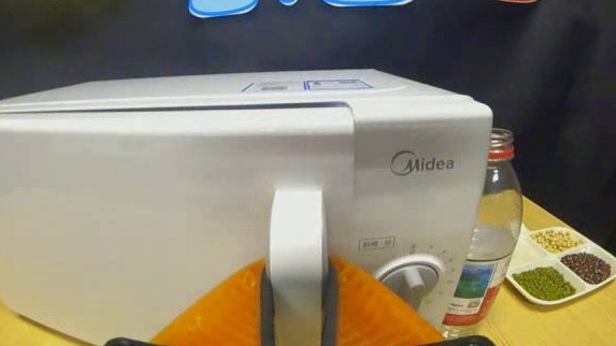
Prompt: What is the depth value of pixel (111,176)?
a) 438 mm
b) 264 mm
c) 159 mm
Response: c) 159 mm

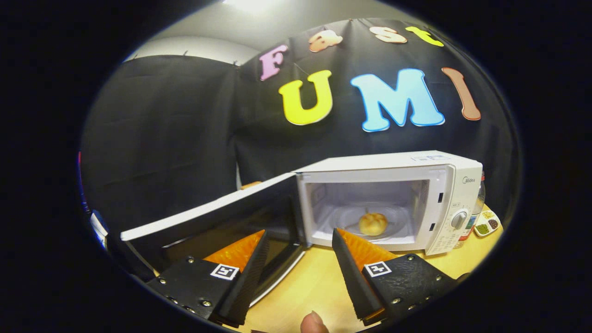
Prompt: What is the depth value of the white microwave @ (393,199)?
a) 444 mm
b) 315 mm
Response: a) 444 mm

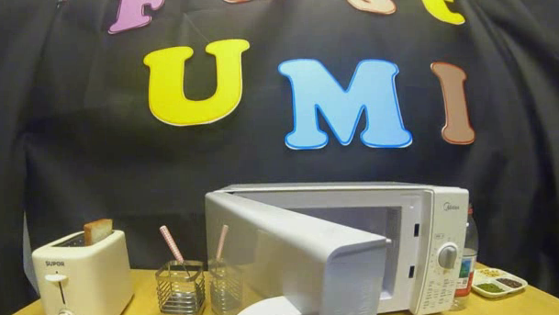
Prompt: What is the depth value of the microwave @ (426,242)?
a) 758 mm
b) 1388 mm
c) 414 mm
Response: c) 414 mm

